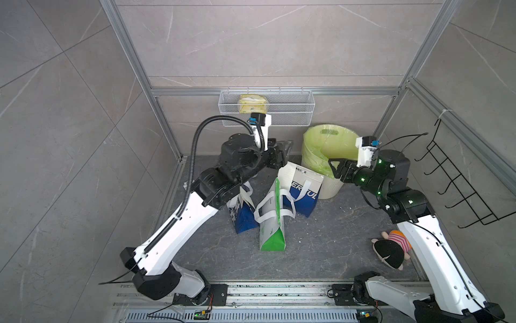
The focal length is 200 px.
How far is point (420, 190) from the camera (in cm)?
86.1
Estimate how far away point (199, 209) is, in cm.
40.0
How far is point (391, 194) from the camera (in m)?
0.484
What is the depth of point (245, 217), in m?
0.871
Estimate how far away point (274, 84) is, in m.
0.921
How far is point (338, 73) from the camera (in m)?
0.888
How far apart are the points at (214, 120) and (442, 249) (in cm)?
54.9
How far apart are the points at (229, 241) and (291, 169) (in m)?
0.432
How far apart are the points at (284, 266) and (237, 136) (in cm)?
63.5
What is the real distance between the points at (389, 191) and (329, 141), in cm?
53.6
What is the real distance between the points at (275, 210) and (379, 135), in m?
0.831
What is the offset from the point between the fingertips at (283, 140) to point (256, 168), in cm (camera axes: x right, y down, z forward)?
-7.8, 8.3, -10.5
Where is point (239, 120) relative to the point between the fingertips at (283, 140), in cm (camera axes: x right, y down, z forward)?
-11.8, -2.8, -12.6
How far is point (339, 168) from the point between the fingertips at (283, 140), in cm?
18.7
